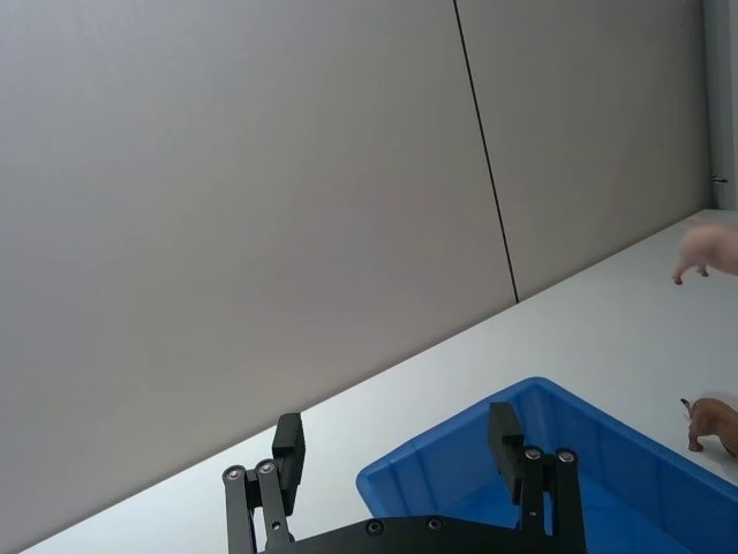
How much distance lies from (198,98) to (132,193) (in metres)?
0.12

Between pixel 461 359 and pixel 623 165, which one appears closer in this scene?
pixel 461 359

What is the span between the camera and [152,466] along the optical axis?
51.4 cm

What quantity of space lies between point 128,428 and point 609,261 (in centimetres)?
70.8

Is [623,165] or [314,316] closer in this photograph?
[314,316]

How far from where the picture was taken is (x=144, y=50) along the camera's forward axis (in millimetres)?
436

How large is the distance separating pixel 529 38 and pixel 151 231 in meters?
0.53

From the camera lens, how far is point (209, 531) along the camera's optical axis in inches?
16.67

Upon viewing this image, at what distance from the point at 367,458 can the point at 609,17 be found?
2.222ft

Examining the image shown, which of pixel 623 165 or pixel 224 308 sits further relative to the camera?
pixel 623 165

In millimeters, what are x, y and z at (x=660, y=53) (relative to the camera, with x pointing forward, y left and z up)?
(695, -447, 334)

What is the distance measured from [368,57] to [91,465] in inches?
21.58

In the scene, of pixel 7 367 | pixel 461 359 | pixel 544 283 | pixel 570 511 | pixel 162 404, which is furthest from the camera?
pixel 544 283

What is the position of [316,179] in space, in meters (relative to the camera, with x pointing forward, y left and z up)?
(0.527, 0.063, 0.105)

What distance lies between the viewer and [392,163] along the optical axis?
561mm

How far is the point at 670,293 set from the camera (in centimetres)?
57.6

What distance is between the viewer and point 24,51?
0.40m

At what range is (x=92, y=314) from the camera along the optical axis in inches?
18.12

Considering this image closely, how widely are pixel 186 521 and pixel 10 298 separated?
0.899ft

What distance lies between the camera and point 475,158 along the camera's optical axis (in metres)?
0.61

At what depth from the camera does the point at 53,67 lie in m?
0.41

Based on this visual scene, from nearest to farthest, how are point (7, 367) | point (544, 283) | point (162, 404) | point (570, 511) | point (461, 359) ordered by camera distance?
point (570, 511), point (7, 367), point (162, 404), point (461, 359), point (544, 283)

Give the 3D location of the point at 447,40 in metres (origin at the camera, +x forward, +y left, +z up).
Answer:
(0.559, -0.095, 0.283)
